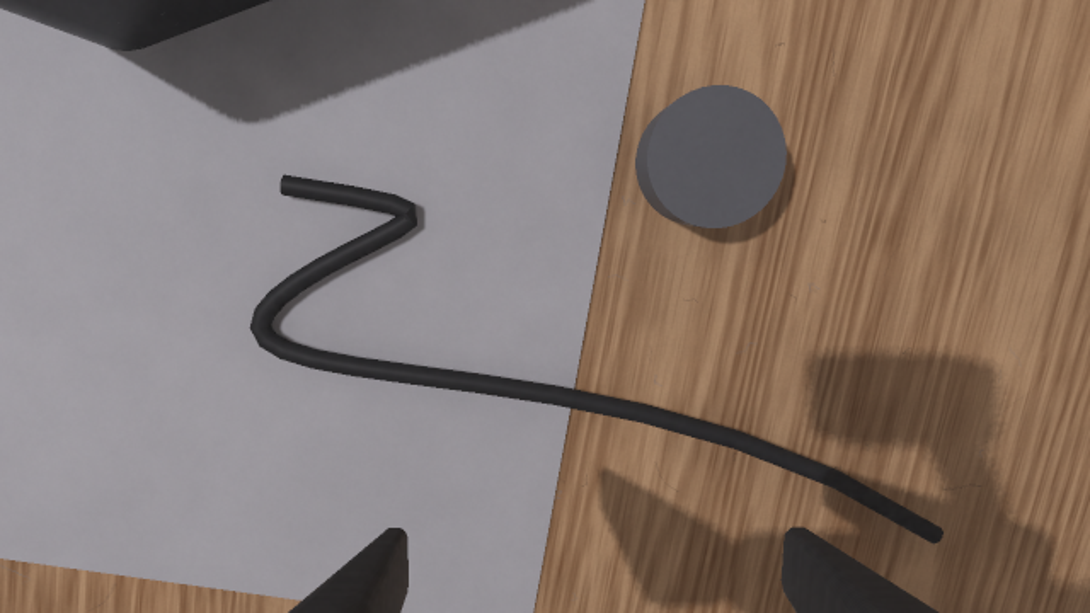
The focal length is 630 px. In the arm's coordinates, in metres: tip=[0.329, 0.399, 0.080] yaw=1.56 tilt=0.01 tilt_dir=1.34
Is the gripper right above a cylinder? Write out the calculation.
Cylinder: pixel (711, 157)
Spot straight below the gripper: (568, 403)
Offset right in the image ≈ 0.039 m
Offset up in the image ≈ 0.076 m
Image right, in the arm's axes = (cos(yaw), sin(yaw)) = (cos(1.56), sin(1.56)) = (0.011, 1.000)
Image up, in the arm's axes = (-sin(yaw), cos(yaw)) = (-1.000, 0.011)
Move = offset right · image right + offset up · image up = 0.039 · (0.011, 1.000) + 0.076 · (-1.000, 0.011) = (-0.076, 0.040) m
Target = tip + move = (0.329, 0.399) + (-0.076, 0.040) = (0.253, 0.439) m
Distance to move = √((-0.076)² + 0.040²) = 0.086 m
Lined up (within 0.02 m)? 0.086 ≥ 0.02, so no
